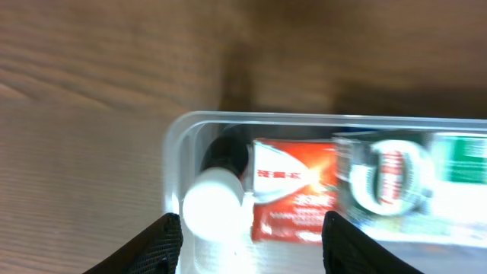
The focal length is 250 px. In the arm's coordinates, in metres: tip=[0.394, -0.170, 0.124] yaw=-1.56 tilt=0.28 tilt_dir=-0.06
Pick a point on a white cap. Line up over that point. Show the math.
White cap: pixel (211, 202)
Going straight down, the gripper lands at: (242, 199)
Error right in the image: about -0.015 m
Error up in the image: about -0.002 m
Image right, in the arm's axes = (cos(yaw), sin(yaw)) = (cos(-1.56), sin(-1.56)) = (0.011, -1.000)
Image up, in the arm's axes = (-sin(yaw), cos(yaw)) = (1.000, 0.011)
Move = error right * image right + error up * image up = -0.015 * (0.011, -1.000) + (-0.002) * (1.000, 0.011) = (-0.002, 0.015) m
Goal = tip + move = (0.394, -0.170) + (-0.002, 0.015) = (0.392, -0.155) m
Length of the move = sqrt((-0.002)^2 + 0.015^2) = 0.015 m
Lined up already (within 0.02 m)? 0.015 < 0.02, so yes
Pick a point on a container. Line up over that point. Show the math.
Container: pixel (242, 257)
Going straight down, the gripper lands at: (242, 199)
Error right in the image: about 0.002 m
Error up in the image: about -0.117 m
Image right, in the arm's axes = (cos(yaw), sin(yaw)) = (cos(-1.56), sin(-1.56)) = (0.011, -1.000)
Image up, in the arm's axes = (-sin(yaw), cos(yaw)) = (1.000, 0.011)
Move = error right * image right + error up * image up = 0.002 * (0.011, -1.000) + (-0.117) * (1.000, 0.011) = (-0.117, -0.003) m
Goal = tip + move = (0.394, -0.170) + (-0.117, -0.003) = (0.277, -0.173) m
Length of the move = sqrt((-0.117)^2 + (-0.003)^2) = 0.117 m
Lined up already (within 0.02 m)? 0.117 >= 0.02, so no
